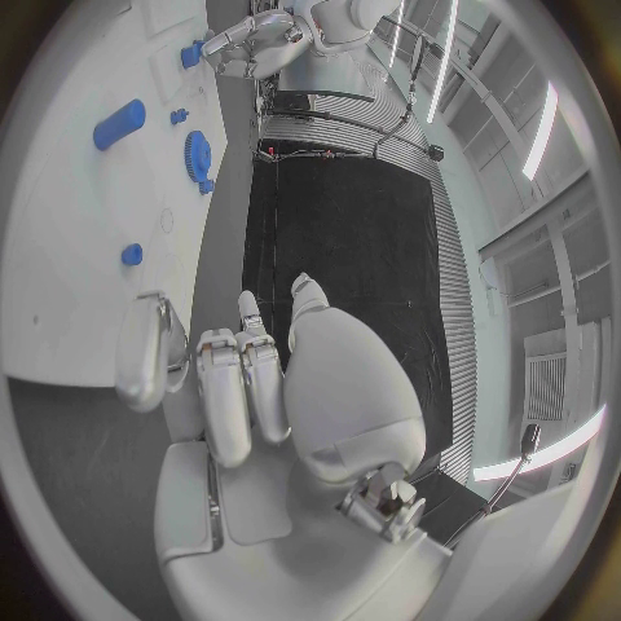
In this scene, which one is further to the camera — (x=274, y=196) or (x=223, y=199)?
(x=274, y=196)

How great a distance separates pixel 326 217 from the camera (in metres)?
1.008

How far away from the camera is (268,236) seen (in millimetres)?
986

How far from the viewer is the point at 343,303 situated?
1006 millimetres

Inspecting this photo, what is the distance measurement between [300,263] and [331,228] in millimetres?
260

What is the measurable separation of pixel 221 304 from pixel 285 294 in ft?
1.976

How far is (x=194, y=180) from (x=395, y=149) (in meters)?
1.682

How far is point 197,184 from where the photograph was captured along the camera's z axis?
215 millimetres

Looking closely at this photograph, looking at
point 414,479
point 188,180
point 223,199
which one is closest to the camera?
point 188,180

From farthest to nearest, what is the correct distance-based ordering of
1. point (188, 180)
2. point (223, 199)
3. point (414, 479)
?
point (414, 479), point (223, 199), point (188, 180)

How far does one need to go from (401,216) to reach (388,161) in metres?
0.452

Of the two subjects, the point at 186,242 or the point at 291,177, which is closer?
the point at 186,242

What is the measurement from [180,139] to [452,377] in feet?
5.618

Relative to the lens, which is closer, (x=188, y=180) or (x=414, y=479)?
(x=188, y=180)

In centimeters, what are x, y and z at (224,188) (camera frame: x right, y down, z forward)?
(-18.7, -22.8, 34.7)

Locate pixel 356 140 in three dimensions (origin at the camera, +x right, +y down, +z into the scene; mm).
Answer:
(404, -1058, 1082)

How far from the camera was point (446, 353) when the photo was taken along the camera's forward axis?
101.8 cm

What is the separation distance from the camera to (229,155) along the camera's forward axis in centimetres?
34.4

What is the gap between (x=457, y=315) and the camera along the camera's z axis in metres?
1.131

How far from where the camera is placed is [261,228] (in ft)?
3.225

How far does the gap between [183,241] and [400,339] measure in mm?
1152

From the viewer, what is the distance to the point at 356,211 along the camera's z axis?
1026 mm

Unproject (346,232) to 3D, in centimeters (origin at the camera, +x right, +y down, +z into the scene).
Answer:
(25.5, -38.3, 101.8)
